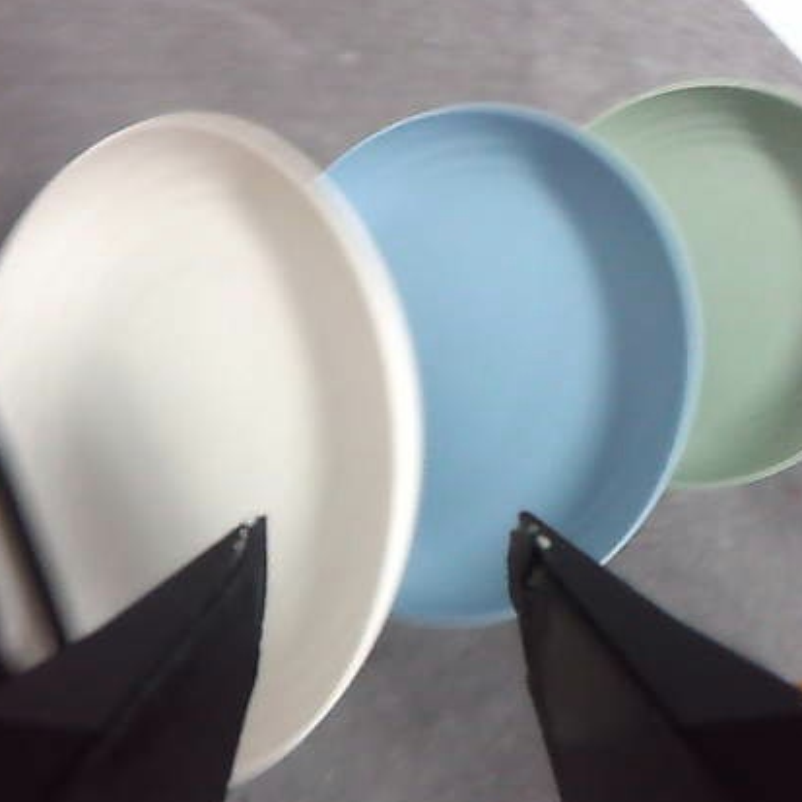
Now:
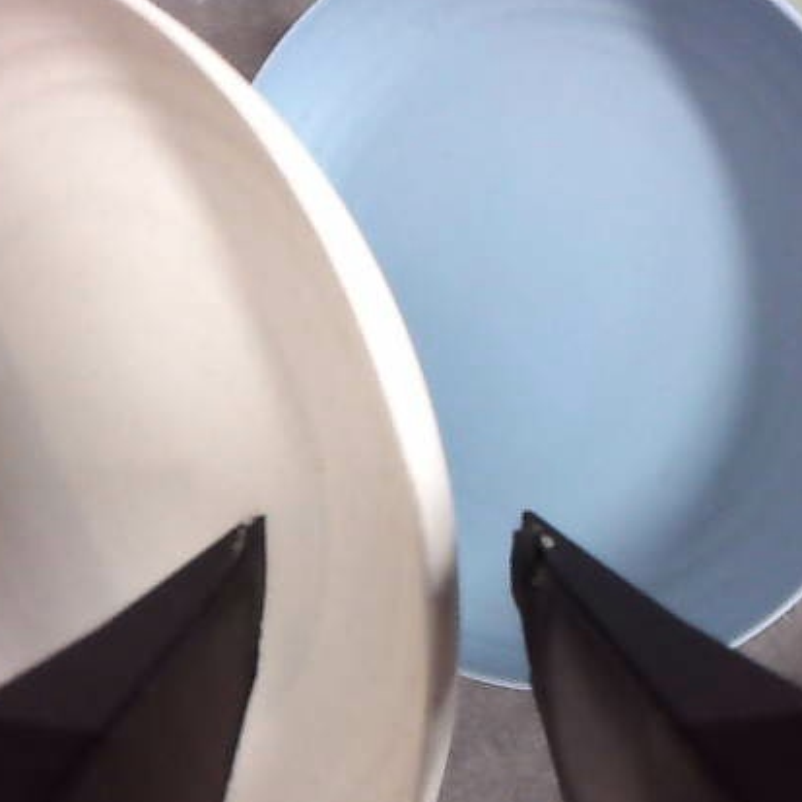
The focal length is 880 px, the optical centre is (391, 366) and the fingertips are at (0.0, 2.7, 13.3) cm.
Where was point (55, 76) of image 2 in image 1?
[189, 193]
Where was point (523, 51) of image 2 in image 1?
[466, 195]
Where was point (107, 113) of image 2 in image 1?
[218, 217]
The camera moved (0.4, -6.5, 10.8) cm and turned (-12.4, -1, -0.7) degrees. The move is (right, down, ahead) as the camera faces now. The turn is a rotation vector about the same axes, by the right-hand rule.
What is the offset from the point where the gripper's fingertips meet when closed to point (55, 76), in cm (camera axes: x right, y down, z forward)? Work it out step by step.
In image 1: (189, 193)
Lens distortion: small
Corrected for the turn = (189, 193) rotated by (12.4, 1, 0.7) degrees = (195, -18)
Shift in x = 195 - 55 = 140 px
Pixels from centre = 195 - 391 = -196 px
Depth = (focal length * move right - pixels from centre * move ahead) / shift = (880 * 0.4 - (-196) * 10.8) / 140 = (352 - (-2116.8)) / 140 = 2468.8 / 140 = 17.6 cm
Right of the camera = (x - centre x) * depth / focal length = (55 - 391) * 17.6 / 880 = -6.7 cm
Down from the camera = (y - centre y) * depth / focal length = (76 - 366) * 17.6 / 880 = -5.8 cm
From the fingertips = (right, down, depth) - fingertips = (-6.7, -5.8, 17.6) - (0.0, 2.7, 13.3) = (-6.7, -8.5, 4.3) cm
Is that point where the fingertips would close? no
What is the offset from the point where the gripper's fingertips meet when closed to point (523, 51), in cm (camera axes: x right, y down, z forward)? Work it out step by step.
In image 1: (466, 195)
Lens distortion: small
Corrected for the turn = (466, 195) rotated by (12.4, 1, 0.7) degrees = (491, -14)
Shift in y = -14 - 51 = -65 px
Pixels from centre = -14 - 366 = -380 px
Depth = (focal length * move down - pixels from centre * move ahead) / shift = (880 * (-6.5) - (-380) * 10.8) / (-65) = (-5720 - (-4104)) / (-65) = -1616 / (-65) = 24.9 cm
Right of the camera = (x - centre x) * depth / focal length = (523 - 391) * 24.9 / 880 = 3.7 cm
Down from the camera = (y - centre y) * depth / focal length = (51 - 366) * 24.9 / 880 = -8.9 cm
From the fingertips = (right, down, depth) - fingertips = (3.7, -8.9, 24.9) - (0.0, 2.7, 13.3) = (3.7, -11.6, 11.6) cm
Is that point where the fingertips would close? no
